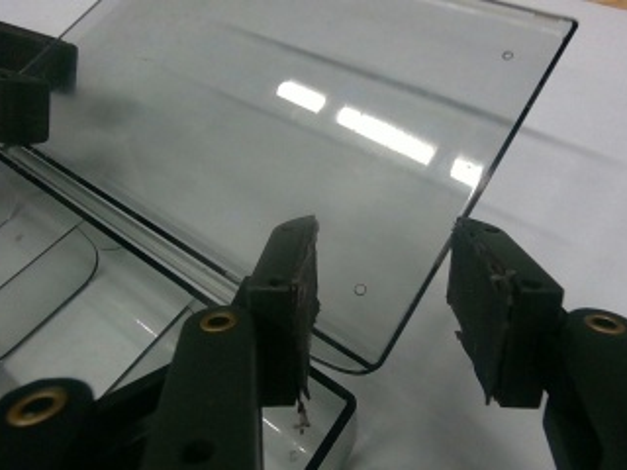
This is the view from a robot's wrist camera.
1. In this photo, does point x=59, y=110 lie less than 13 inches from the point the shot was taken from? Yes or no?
Yes
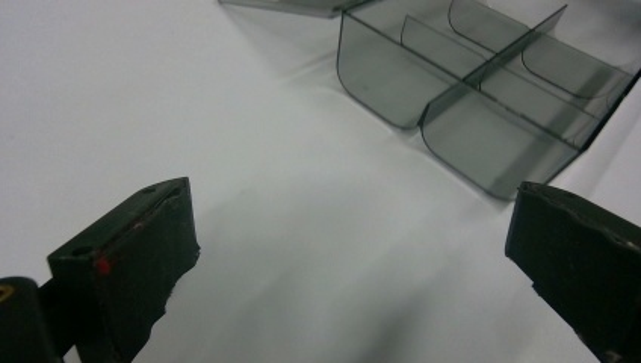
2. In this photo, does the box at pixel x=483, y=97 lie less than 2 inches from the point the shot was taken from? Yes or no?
No
